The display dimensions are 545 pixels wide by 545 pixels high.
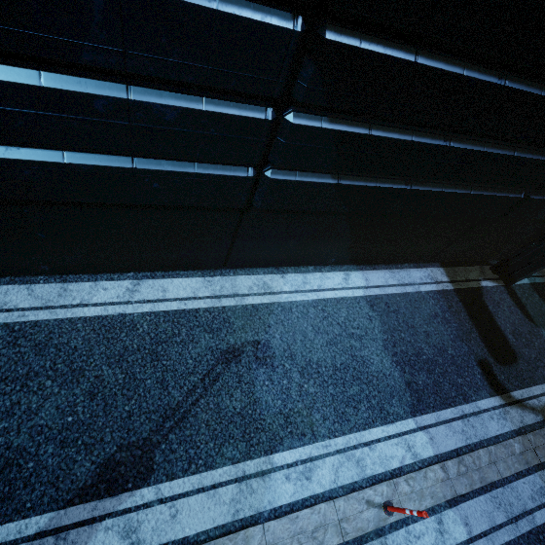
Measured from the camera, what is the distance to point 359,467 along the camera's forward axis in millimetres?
5820

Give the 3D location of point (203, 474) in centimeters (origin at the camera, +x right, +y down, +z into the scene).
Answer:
(-108, 317, 506)

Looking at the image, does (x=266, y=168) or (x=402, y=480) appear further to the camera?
(x=402, y=480)

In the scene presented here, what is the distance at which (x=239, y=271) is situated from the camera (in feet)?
23.4

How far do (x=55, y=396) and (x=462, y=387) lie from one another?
26.9 ft

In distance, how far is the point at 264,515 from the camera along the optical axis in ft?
16.6

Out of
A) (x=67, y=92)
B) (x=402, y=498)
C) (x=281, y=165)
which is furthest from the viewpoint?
(x=402, y=498)

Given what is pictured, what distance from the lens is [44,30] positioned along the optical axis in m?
2.47

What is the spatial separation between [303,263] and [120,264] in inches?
157

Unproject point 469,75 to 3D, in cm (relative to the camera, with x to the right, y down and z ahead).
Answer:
(240, -241, 371)

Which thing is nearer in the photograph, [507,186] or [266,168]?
[266,168]

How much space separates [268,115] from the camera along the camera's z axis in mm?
3634

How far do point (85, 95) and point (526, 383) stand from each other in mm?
10655

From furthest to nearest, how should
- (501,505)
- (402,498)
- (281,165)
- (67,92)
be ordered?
1. (501,505)
2. (402,498)
3. (281,165)
4. (67,92)

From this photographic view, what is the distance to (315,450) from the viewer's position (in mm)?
5733

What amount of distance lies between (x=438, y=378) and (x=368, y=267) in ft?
10.0

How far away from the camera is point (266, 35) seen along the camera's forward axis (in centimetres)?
286

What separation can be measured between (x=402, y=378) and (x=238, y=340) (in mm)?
3735

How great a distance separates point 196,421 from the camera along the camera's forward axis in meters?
5.38

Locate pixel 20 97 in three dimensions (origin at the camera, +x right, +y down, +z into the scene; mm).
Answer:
(-2402, -1673, 2878)

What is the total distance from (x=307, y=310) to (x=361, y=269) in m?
2.19

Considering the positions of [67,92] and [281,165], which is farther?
[281,165]

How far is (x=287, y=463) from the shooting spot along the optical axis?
216 inches
